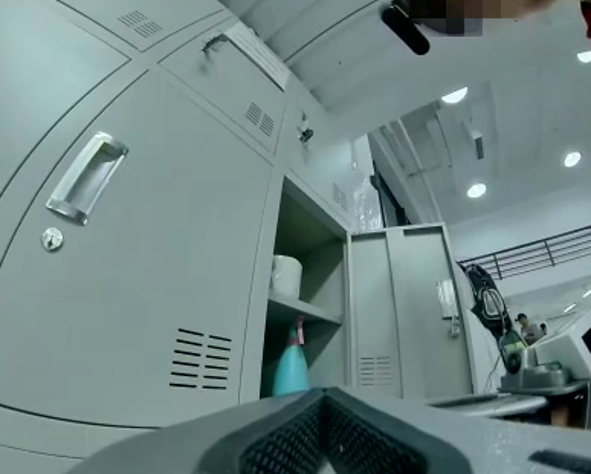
Prompt: How far into the scene is the surface at [283, 291], counting from the camera? A rough figure will do.
Response: ~44 cm

Prompt: Estimate the true distance between the surface at [474, 373] and the surface at [487, 181]. A rough figure will do.
Response: ~608 cm

Prompt: Depth estimate for the surface at [487, 181], please. A rough figure will do.
Response: ~444 cm

